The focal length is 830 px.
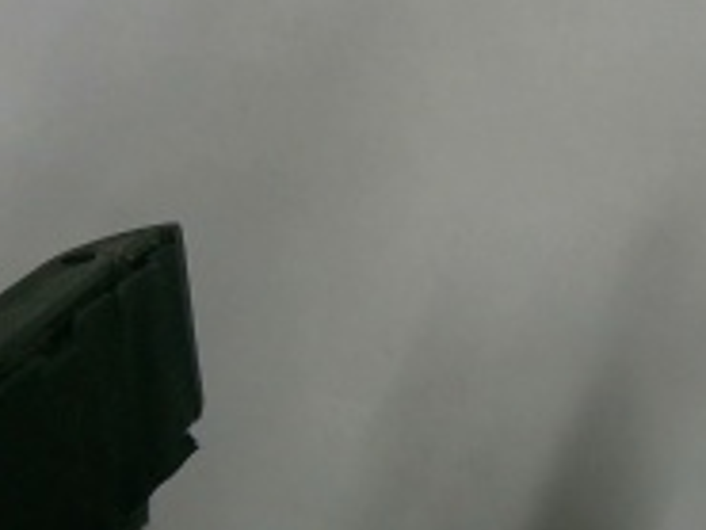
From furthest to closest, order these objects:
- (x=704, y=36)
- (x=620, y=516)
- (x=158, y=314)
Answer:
(x=704, y=36)
(x=620, y=516)
(x=158, y=314)

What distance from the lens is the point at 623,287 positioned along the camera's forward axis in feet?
0.50

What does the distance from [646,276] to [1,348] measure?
4.62 inches

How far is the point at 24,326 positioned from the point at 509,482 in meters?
0.10

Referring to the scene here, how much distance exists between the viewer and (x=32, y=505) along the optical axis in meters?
0.07

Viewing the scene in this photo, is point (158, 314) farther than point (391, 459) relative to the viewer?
No

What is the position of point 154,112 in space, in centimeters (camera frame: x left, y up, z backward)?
(3.6, 2.9, -16.5)

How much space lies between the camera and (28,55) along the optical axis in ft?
0.56

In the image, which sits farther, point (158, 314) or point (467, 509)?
point (467, 509)

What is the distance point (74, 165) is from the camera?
16.3 cm

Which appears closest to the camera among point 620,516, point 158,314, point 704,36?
point 158,314

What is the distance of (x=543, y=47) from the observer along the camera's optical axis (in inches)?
6.58

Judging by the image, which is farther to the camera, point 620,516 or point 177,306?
point 620,516

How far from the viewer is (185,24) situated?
0.17m

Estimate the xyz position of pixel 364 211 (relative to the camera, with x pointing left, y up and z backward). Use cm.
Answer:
(-0.3, 1.0, -15.9)

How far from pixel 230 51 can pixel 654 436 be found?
0.360ft

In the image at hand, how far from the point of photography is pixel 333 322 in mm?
154

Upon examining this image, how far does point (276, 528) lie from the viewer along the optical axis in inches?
5.69

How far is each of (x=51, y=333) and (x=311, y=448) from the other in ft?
0.26

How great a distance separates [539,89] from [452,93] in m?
0.02

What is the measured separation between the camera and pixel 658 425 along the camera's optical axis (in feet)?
0.48

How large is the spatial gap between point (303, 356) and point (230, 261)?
22 mm

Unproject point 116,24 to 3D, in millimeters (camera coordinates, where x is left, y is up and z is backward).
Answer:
(44, 47, -171)
